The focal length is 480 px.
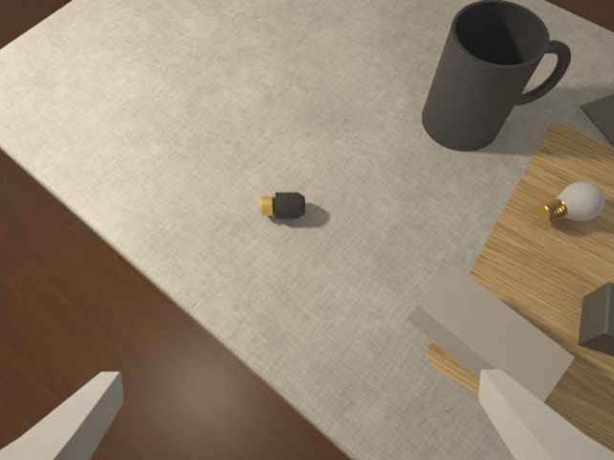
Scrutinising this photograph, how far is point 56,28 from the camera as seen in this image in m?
0.53

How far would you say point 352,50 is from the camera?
51.9 cm

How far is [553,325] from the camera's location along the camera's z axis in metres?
0.39

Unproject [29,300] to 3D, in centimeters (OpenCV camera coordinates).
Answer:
(-71.0, 18.0, 121.6)

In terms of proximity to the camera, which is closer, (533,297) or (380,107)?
(533,297)

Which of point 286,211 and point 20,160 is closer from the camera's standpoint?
point 286,211

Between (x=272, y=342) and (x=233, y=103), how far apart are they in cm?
24.6

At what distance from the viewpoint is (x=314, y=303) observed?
0.40 meters

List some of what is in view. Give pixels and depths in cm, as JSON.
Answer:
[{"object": "mug", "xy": [484, 87], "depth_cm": 38.7}, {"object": "block", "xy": [488, 333], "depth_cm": 34.5}, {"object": "plug", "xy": [283, 205], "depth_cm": 41.0}, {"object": "bulb", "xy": [574, 203], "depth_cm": 40.6}]

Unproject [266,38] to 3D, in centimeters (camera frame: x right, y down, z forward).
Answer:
(-4.5, -20.8, 52.6)

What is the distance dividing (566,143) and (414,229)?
0.577ft

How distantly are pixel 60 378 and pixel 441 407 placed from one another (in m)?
1.05

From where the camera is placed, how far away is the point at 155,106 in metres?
0.48

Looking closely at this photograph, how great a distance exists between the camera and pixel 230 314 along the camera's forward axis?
39.0 cm

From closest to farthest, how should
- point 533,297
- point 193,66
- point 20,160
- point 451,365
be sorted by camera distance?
point 451,365
point 533,297
point 20,160
point 193,66

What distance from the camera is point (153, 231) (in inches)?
16.63

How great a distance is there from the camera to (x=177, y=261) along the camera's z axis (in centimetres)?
41.0

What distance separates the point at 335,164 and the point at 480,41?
16.6 cm
